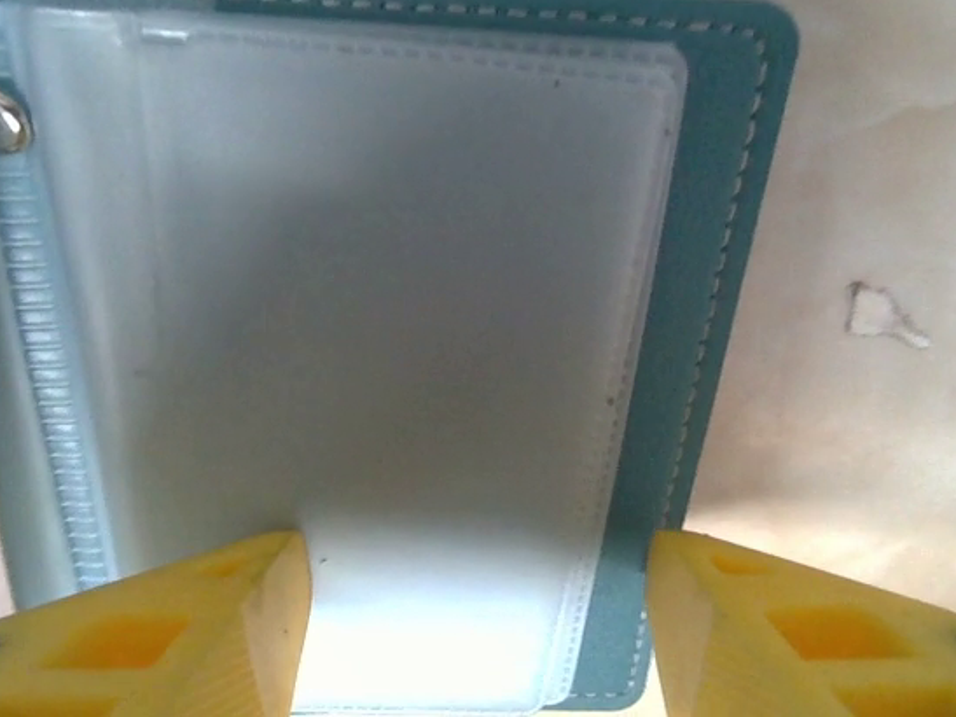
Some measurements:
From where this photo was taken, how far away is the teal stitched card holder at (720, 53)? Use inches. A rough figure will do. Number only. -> 3
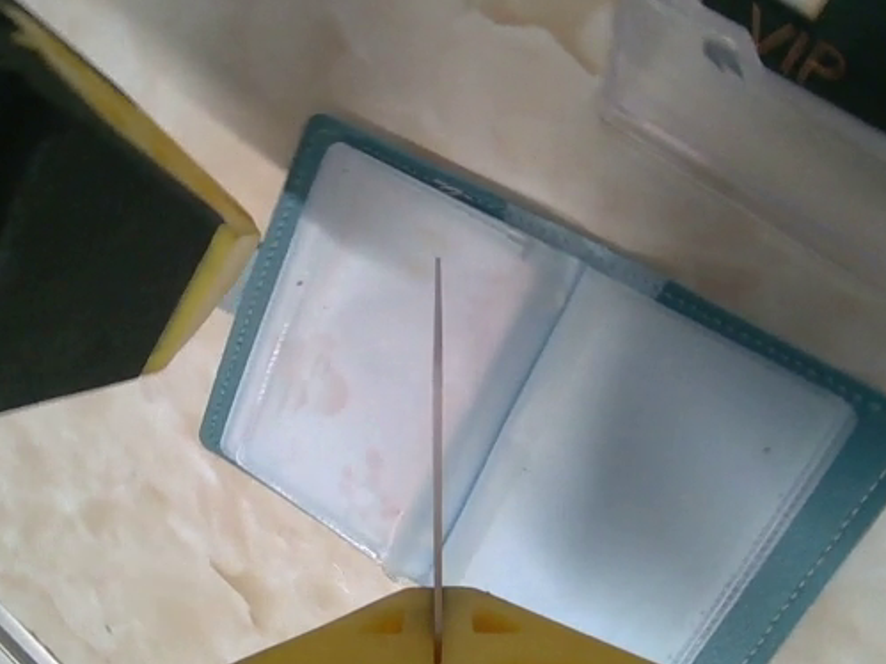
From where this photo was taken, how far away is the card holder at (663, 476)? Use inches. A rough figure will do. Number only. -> 6
